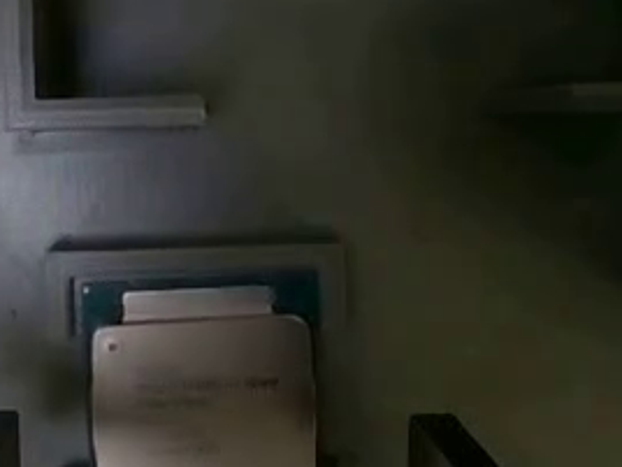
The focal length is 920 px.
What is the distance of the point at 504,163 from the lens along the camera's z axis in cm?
19.5

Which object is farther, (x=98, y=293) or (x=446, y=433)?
(x=98, y=293)

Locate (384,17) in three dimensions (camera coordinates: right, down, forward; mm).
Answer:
(14, -44, 187)

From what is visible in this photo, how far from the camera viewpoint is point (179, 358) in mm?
172

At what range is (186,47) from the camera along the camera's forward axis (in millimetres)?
181

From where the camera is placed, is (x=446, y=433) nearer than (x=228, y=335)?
Yes

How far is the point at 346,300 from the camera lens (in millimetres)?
193

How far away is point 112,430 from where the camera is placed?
0.562 feet

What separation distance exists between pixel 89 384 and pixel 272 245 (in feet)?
0.144

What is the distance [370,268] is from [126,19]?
7.1 centimetres

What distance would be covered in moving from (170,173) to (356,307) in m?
0.047

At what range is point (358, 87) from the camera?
0.188 metres

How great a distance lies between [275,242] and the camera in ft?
0.619

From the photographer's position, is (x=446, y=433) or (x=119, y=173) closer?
(x=446, y=433)

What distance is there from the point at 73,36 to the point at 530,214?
0.100 m

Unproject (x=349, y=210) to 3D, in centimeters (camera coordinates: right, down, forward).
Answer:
(0.7, -0.5, 19.1)

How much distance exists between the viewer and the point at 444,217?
0.194 m

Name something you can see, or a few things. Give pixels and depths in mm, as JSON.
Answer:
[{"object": "cpu", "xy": [203, 407], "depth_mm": 174}]
